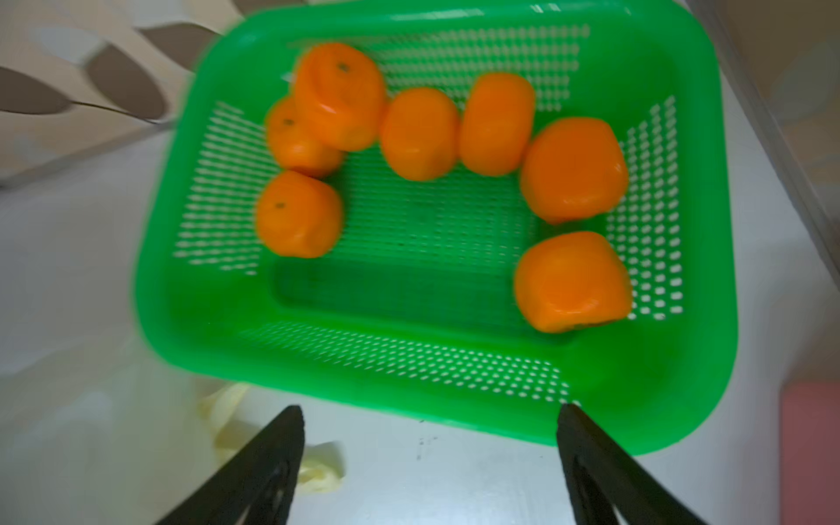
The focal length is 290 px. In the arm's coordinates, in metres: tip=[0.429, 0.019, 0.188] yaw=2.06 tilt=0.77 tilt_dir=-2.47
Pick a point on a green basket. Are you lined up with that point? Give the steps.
Green basket: pixel (431, 355)
Where the gripper would land, going straight down: (451, 393)
Gap right in the picture ≈ -0.020 m
Gap up in the picture ≈ 0.018 m
Picture right, in the arm's axes = (cos(yaw), sin(yaw)) = (cos(2.06), sin(2.06)) = (-0.470, 0.883)
Picture up, in the arm's axes = (-sin(yaw), cos(yaw)) = (-0.883, -0.470)
Move = gap right × picture right + gap up × picture up = -0.020 × (-0.470, 0.883) + 0.018 × (-0.883, -0.470) = (-0.006, -0.026) m
New position = tip + move = (0.429, 0.019) + (-0.006, -0.026) = (0.423, -0.007) m
Length of the move = √((-0.006)² + (-0.026)²) = 0.027 m
Lined up (within 0.02 m)? 0.027 ≥ 0.02, so no
